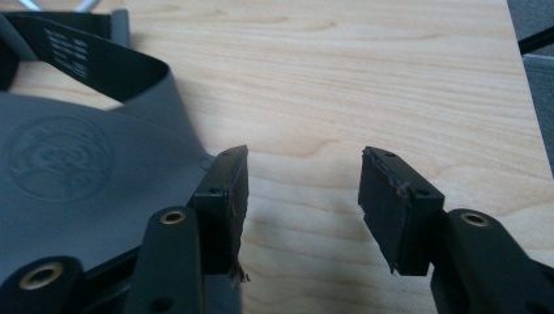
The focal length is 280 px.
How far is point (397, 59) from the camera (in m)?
0.170
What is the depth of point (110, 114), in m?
0.093
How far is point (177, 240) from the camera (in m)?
0.060
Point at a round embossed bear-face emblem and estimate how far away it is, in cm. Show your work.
Pixel: (58, 151)
Edge pixels: (58, 117), (58, 200)
Size in the image = 200 − 117 = 83 px
Real size ≈ 2.5 cm
Distance from the camera = focal length × real size ÷ size in the image = 280 × 2.5 ÷ 83 = 8.4 cm
